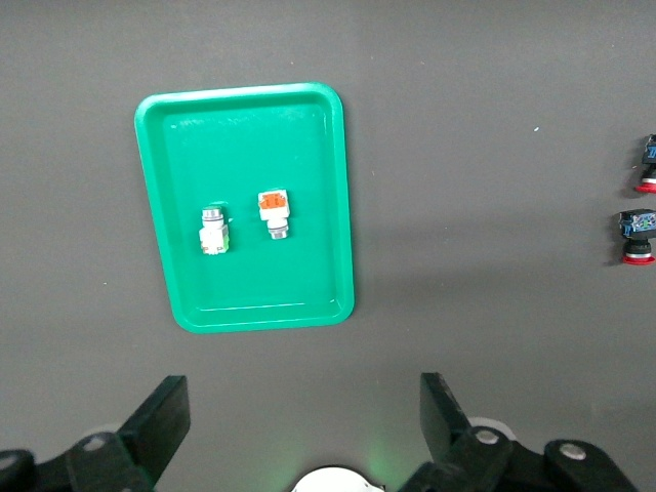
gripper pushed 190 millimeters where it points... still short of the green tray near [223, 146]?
yes
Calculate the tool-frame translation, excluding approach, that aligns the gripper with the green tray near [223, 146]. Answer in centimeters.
13.4 centimeters left and 16.9 centimeters up
